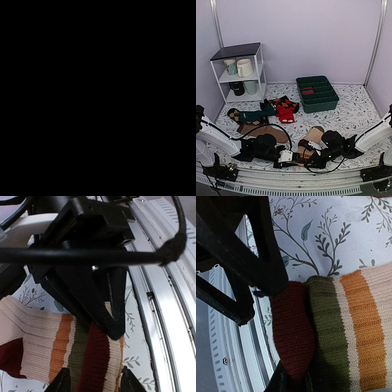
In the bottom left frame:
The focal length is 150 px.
What two moves in the plane at right angles to the fingers would put the TCP in line with the metal rail at [166, 310]? Use a full sentence.
The horizontal and vertical correction to target the metal rail at [166, 310] is 7.3 cm to the right and 1.6 cm up.

how far do I still have to push forward to be even with the metal rail at [166, 310]
Use a full sentence.
Depth-wise, along the approach, the metal rail at [166, 310] lies in front of the fingers by 6.1 cm.

